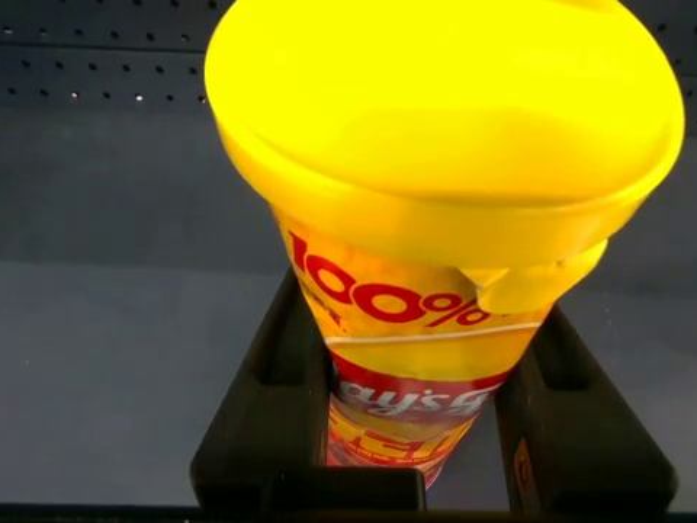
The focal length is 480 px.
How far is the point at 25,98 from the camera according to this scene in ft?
1.223

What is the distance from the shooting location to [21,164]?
340mm

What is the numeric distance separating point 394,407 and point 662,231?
0.307 meters

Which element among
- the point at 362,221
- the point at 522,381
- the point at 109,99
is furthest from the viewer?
the point at 109,99

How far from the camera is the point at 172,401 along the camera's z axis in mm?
237

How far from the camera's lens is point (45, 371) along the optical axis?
246 millimetres

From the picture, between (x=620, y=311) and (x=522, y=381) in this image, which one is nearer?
(x=522, y=381)

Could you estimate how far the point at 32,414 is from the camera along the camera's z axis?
0.232 metres

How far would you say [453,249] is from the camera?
0.175ft

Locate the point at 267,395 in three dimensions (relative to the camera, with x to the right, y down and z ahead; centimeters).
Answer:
(-1.3, 2.2, 7.8)

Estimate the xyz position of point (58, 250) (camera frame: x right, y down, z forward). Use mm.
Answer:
(-175, -6, 294)

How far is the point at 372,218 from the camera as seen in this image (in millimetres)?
53

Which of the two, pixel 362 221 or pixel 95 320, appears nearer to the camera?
pixel 362 221

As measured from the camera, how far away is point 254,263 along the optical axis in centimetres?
29.0

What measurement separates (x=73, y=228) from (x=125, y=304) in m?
0.073

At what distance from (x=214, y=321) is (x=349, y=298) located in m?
0.213

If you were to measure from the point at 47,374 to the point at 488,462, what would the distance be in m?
0.222

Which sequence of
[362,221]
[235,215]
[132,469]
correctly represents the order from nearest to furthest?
1. [362,221]
2. [132,469]
3. [235,215]

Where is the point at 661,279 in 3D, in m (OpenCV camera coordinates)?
(0.197, 0.012, 0.290)

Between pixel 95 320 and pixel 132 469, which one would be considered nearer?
pixel 132 469

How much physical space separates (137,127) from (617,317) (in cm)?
35.7

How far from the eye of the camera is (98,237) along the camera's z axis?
0.301 m

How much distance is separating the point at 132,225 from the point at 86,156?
8.3 centimetres
